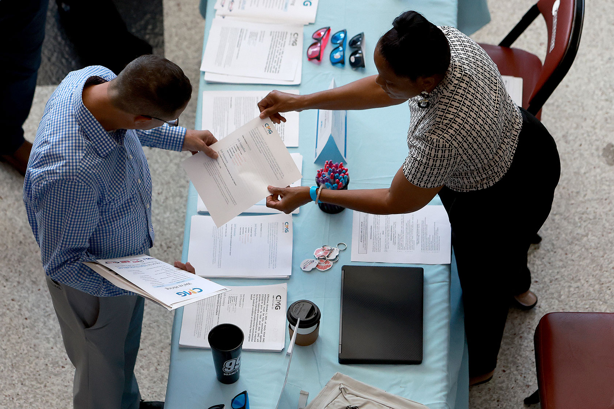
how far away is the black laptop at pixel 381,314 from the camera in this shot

208.6 cm.

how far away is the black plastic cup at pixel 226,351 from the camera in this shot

187.7 cm.

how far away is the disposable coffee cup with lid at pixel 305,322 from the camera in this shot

195.2 cm.

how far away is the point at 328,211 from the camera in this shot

229.6 cm.

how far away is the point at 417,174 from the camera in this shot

191.4 cm.

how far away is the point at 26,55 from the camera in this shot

294.9 cm.

